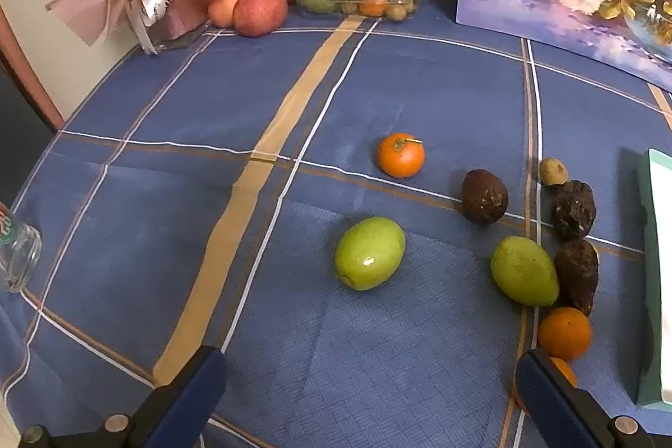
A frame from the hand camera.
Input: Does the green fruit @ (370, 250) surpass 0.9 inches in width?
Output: Yep
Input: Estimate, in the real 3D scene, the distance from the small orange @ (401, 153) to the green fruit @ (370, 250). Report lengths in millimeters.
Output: 85 millimeters
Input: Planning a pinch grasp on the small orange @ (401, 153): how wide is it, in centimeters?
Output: 3.5 centimeters
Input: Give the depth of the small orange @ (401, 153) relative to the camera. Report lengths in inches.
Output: 9.8 inches
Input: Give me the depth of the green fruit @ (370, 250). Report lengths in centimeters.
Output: 20.8 centimeters
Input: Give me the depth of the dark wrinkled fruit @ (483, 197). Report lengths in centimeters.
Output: 22.7 centimeters
